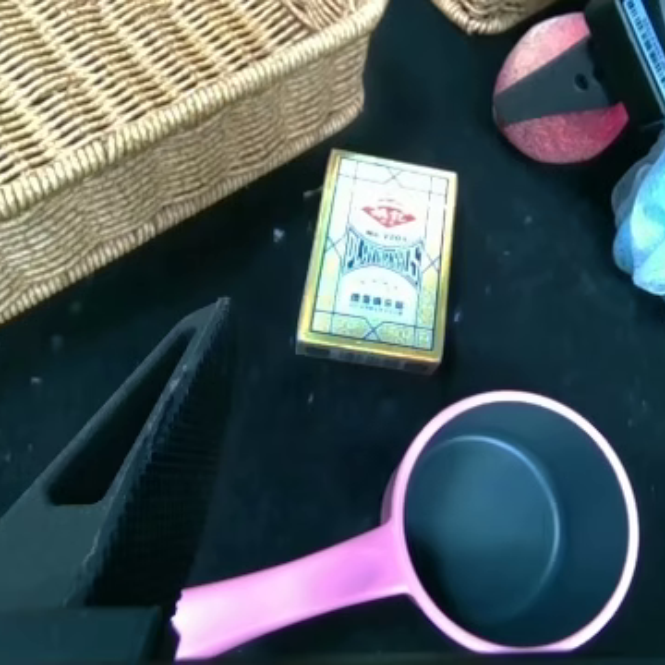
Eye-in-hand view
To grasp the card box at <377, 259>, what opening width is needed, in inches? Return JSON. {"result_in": 2.4}
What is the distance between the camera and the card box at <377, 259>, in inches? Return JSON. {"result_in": 10.2}
